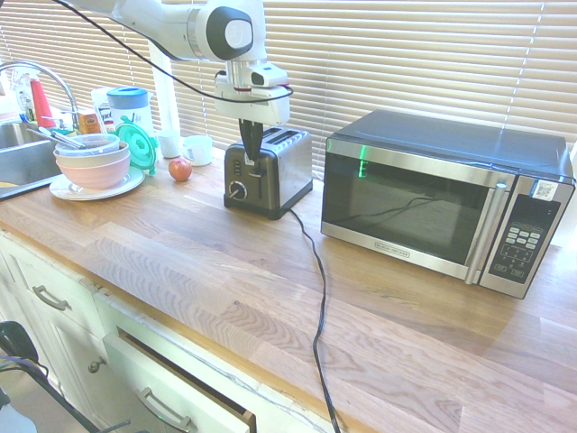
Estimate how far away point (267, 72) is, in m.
0.690
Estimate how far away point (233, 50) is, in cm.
62.2
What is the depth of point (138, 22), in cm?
59.0
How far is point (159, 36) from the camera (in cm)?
63.8
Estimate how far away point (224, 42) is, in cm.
60.2
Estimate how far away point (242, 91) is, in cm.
73.2
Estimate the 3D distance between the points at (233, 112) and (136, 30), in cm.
24.6
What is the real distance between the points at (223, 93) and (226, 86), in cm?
2.5
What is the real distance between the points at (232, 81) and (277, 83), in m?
0.097
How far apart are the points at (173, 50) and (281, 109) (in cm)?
22.6
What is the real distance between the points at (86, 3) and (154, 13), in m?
0.196
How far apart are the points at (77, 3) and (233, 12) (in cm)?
24.7
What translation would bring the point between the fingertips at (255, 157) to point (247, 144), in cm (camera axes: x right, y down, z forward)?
-1.7, -2.6, -1.8
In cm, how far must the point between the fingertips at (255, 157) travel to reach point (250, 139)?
4.6
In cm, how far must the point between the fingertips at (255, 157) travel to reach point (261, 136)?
5.8
